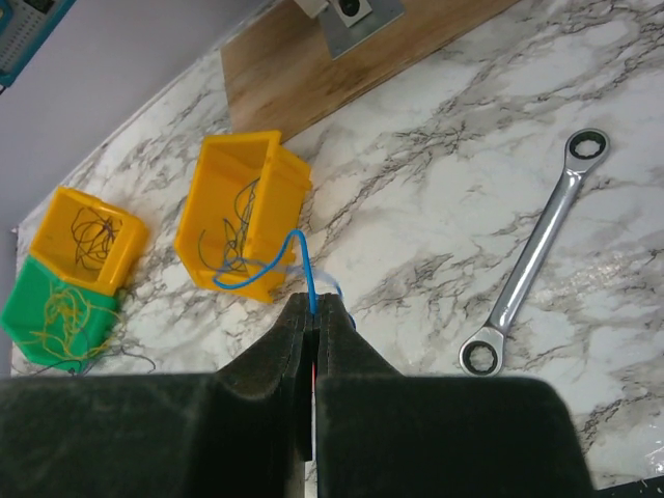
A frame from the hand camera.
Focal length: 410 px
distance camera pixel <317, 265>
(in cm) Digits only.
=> 45.7
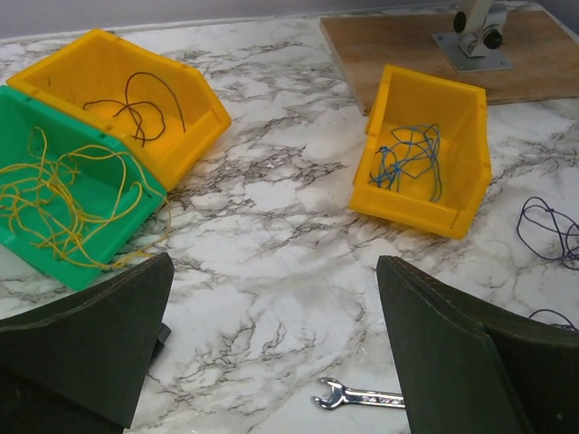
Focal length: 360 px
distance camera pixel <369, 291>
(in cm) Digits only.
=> 34.5
